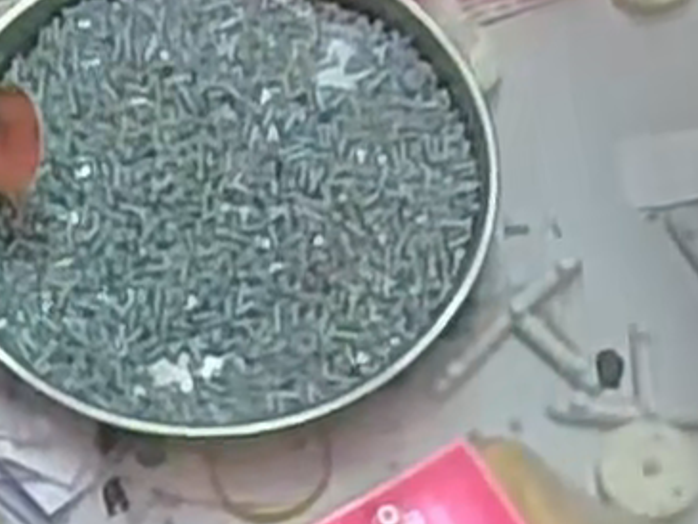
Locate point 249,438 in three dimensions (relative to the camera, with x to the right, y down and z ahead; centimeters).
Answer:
(-2.4, 4.2, 35.9)

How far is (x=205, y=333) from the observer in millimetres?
367

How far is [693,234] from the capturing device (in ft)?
1.278

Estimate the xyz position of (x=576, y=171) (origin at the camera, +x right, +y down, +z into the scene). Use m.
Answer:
(0.059, -0.023, 0.400)

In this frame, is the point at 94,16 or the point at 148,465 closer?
the point at 148,465

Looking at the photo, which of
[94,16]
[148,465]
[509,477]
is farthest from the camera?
[94,16]

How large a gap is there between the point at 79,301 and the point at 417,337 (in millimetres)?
84

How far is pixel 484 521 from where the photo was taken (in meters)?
0.321

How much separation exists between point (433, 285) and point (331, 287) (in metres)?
0.025

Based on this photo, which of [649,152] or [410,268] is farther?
[649,152]

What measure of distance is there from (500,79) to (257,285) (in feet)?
0.302

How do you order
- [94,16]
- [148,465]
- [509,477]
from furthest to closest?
[94,16] > [148,465] > [509,477]

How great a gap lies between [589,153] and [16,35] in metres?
0.153

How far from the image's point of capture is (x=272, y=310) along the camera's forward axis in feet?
1.202

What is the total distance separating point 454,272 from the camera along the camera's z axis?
36.0cm

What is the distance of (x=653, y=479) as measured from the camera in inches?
13.94

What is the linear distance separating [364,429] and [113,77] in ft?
0.364

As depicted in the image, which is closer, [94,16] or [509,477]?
[509,477]

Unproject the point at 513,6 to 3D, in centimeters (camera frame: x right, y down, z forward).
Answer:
(4.4, -6.9, 42.0)

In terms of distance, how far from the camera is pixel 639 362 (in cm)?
37.4

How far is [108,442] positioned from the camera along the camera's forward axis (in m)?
0.355

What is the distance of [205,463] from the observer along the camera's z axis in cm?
35.6

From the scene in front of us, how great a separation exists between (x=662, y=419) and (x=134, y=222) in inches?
5.42
